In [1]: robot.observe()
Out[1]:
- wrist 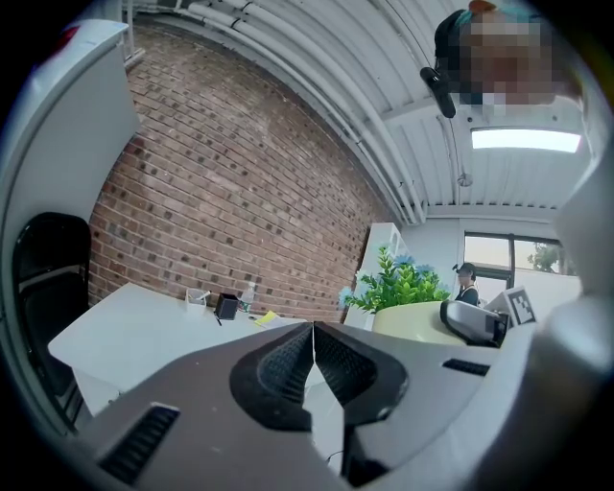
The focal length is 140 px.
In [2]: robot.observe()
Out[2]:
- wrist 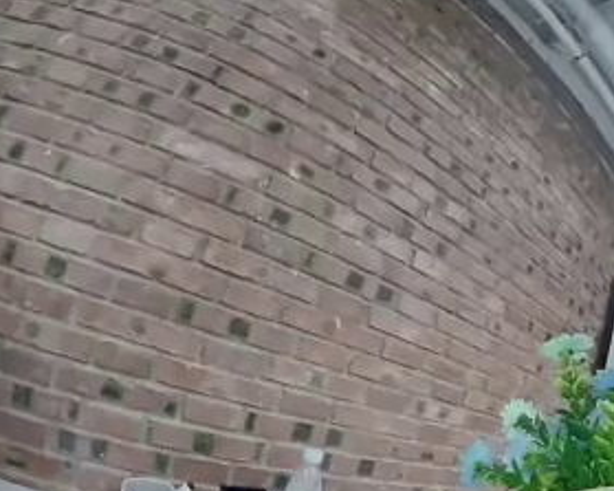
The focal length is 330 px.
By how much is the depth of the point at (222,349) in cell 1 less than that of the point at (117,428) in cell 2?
720 millimetres

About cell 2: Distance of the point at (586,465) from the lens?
Approx. 106 millimetres

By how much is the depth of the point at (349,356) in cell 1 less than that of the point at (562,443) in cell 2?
61 millimetres

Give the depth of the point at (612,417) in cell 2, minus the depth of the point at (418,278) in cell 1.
-72 millimetres

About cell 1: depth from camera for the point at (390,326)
Approx. 142 millimetres

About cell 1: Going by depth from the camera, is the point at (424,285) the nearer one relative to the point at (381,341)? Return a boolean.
False

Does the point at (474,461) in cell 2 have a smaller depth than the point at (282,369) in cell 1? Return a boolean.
False

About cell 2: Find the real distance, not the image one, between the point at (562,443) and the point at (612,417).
Approx. 34 millimetres

